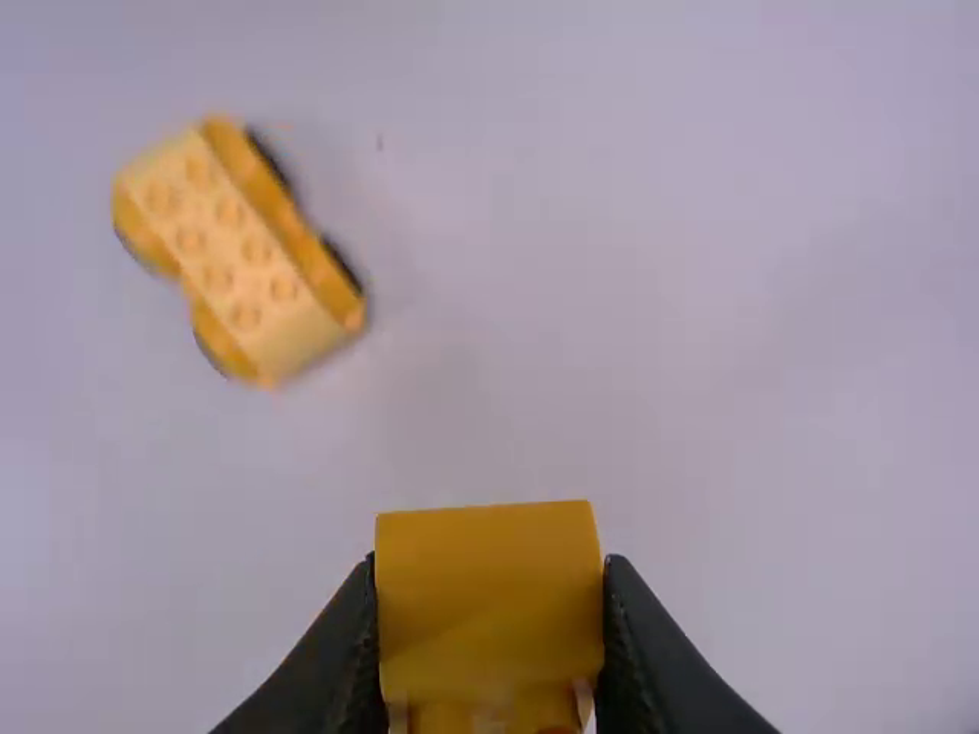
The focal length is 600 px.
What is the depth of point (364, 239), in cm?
24.4
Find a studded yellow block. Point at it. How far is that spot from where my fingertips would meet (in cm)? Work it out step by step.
Where the fingertips would meet: at (495, 594), depth ≈ 9.5 cm
Studded yellow block: at (205, 213), depth ≈ 20.0 cm
Forward = object depth - fingertip depth = 20.0 - 9.5 = 10.5 cm
Right of the fingertips ≈ -9.7 cm
Down from the fingertips ≈ -8.9 cm
Distance = √(forward² + right² + down²) = √(10.5² + (-9.7)² + (-8.9)²) = 16.8 cm
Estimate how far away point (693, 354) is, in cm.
26.4
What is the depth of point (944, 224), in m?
0.274
